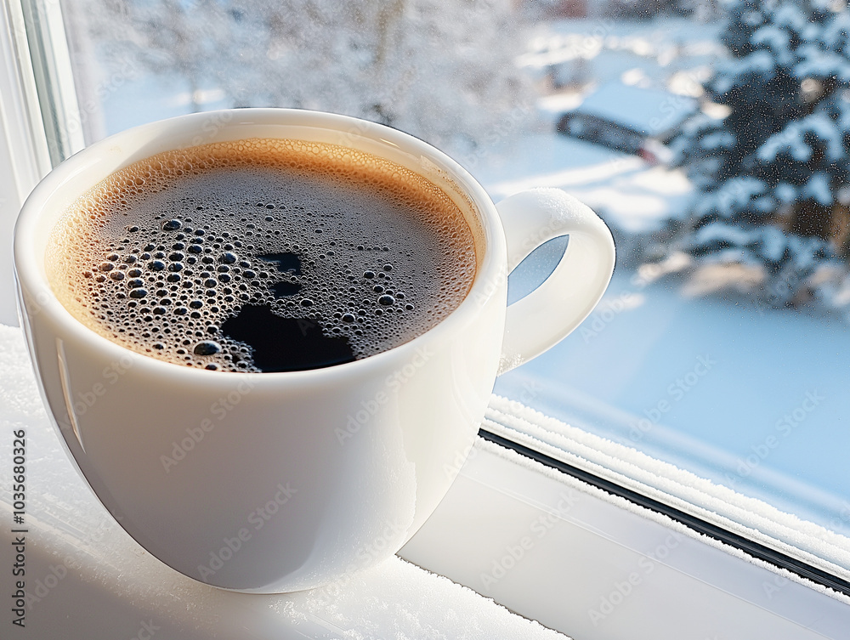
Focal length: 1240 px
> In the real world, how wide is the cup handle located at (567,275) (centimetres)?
approx. 2.1 centimetres
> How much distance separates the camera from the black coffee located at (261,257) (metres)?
approx. 0.244 metres
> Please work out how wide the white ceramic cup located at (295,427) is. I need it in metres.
approx. 0.084 metres
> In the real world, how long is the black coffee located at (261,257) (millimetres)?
approx. 83 millimetres
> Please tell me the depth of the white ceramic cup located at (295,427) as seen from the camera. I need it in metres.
approx. 0.207 metres
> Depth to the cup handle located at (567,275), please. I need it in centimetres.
approx. 26.1 centimetres
